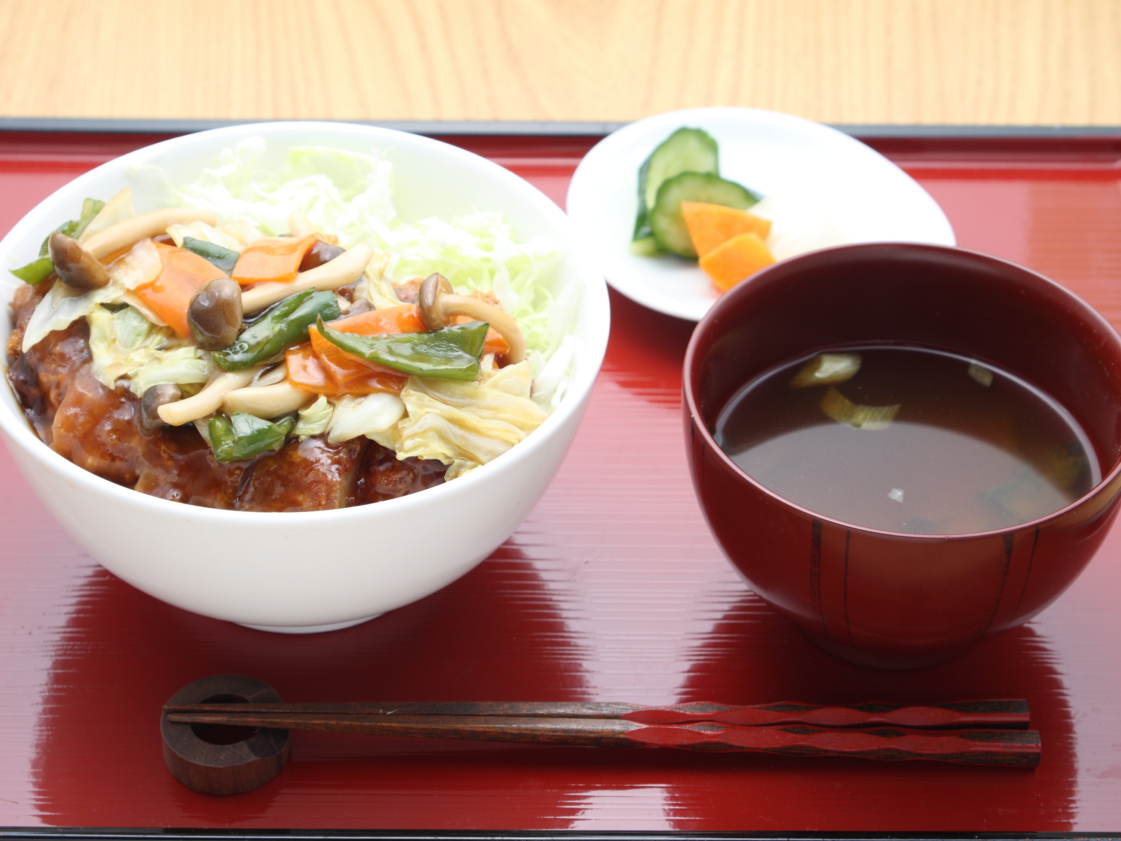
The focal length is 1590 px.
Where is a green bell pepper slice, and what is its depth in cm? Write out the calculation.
Position in the image: (419, 349)
Edge pixels: (323, 336), (482, 354)
Size in the image = √((482 − 323)² + (354 − 336)²) = 160 px
True size ≈ 4.2 cm
Depth = focal length × true size / size in the image = 1590 × 4.2 / 160 = 41.7 cm
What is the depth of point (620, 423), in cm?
51.3
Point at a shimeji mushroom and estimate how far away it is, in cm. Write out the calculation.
Position in the image: (141, 230)
Edge pixels: (83, 246), (212, 213)
Size in the image = √((212 − 83)² + (246 − 213)²) = 133 px
True size ≈ 3.8 cm
Depth = focal length × true size / size in the image = 1590 × 3.8 / 133 = 45.4 cm
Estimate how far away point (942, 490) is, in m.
0.43
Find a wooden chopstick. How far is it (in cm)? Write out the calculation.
Position in the image: (649, 738)
Edge pixels: (172, 711), (1039, 752)
Size in the image = √((1039 − 172)² + (752 − 711)²) = 868 px
True size ≈ 22.3 cm
Depth = focal length × true size / size in the image = 1590 × 22.3 / 868 = 40.8 cm
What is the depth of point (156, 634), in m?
0.44
